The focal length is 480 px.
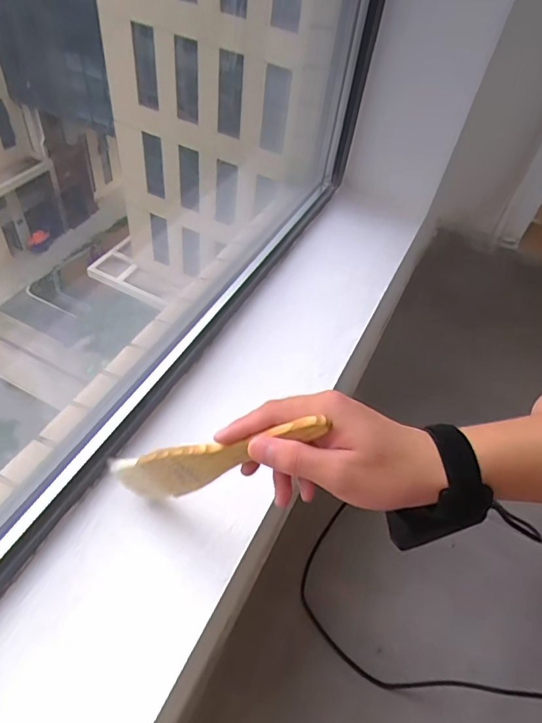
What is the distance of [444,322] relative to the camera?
116.1 cm

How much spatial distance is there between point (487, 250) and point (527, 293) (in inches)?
6.37

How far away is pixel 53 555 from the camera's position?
0.38m

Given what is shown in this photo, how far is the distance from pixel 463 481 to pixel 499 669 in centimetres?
43.9

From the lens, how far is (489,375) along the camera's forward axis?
114.6 cm

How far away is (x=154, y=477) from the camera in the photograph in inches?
15.23

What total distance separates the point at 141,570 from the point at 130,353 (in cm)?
24.7

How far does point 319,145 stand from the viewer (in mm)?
762

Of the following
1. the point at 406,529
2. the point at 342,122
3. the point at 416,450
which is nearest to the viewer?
the point at 416,450

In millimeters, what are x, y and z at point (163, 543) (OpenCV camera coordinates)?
(-90, 152, 400)

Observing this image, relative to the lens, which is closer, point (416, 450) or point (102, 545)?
point (416, 450)

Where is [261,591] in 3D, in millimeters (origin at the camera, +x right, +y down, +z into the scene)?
(-12, 294, 614)

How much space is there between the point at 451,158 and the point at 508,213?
0.28 metres

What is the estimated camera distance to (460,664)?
59.0cm

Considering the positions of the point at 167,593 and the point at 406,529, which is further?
the point at 167,593

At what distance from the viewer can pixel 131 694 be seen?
34.7cm

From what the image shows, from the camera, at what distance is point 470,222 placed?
1.25m

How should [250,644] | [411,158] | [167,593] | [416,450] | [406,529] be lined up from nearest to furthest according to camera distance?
[416,450] → [406,529] → [167,593] → [250,644] → [411,158]

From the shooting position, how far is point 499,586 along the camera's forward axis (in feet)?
2.09

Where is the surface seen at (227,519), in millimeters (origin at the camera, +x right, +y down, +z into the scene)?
(-37, 135, 411)

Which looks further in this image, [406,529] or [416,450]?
[406,529]

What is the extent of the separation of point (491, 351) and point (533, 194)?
0.43m

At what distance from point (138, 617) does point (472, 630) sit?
452mm
